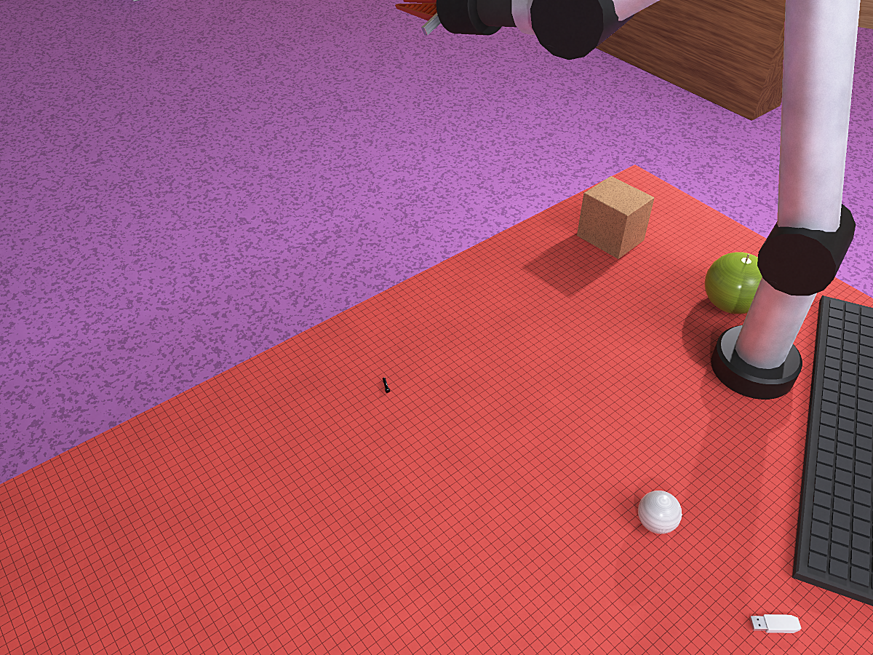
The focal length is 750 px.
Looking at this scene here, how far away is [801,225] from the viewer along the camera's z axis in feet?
2.47

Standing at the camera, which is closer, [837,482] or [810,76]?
[810,76]

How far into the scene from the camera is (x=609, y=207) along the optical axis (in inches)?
41.22

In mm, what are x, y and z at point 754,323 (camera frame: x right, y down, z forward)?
(362, -5, 857)

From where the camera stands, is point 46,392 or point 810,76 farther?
point 46,392

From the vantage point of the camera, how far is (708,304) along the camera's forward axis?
101.6cm

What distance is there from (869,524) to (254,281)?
1.58 metres

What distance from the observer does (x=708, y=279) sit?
0.98 m

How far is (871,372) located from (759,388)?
0.15 meters

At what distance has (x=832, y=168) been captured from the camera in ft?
2.34

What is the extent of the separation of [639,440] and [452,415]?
0.701ft

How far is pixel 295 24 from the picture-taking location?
3.17m

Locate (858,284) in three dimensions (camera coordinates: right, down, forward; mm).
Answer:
(1116, -115, 1994)

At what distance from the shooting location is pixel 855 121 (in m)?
2.60

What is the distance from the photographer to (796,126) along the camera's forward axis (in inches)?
27.55

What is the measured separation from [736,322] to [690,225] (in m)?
0.21

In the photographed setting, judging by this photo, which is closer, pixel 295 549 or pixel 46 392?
pixel 295 549
